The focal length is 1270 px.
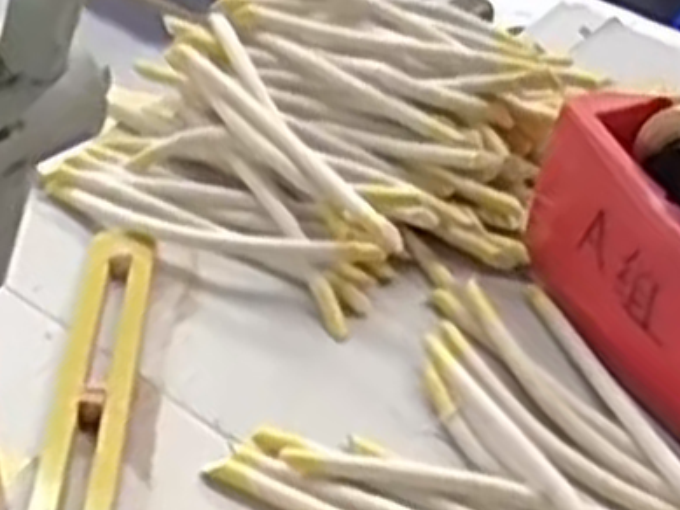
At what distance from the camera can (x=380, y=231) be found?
564 millimetres

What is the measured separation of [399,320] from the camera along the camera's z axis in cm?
58.2

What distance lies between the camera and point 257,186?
0.62 meters

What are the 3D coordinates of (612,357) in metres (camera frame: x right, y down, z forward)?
(0.119, 0.045, 0.551)

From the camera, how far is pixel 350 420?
0.53 meters

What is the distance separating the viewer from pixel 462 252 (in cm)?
61.4

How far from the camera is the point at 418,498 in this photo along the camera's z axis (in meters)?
0.49

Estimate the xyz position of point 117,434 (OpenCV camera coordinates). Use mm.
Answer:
(-90, 73, 522)

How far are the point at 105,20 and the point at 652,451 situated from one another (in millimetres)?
568

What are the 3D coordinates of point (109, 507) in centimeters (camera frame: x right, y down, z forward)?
(-8.9, 9.7, 49.4)

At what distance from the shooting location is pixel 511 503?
481mm

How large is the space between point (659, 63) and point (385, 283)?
1.057ft

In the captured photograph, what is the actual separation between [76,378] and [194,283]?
8.0 centimetres

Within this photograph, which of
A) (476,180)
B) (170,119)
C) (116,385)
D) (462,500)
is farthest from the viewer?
(170,119)

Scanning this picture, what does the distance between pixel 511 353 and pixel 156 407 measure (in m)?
0.15

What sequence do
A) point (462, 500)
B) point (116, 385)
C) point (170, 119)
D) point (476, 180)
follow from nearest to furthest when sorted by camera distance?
point (462, 500), point (116, 385), point (476, 180), point (170, 119)

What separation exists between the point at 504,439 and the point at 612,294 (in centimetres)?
8.5

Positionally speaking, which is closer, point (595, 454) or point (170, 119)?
point (595, 454)

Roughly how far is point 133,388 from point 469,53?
0.24 m

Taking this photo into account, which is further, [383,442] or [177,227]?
[177,227]

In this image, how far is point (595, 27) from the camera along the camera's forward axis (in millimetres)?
842

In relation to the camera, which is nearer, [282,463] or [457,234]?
[282,463]

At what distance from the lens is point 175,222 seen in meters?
0.62
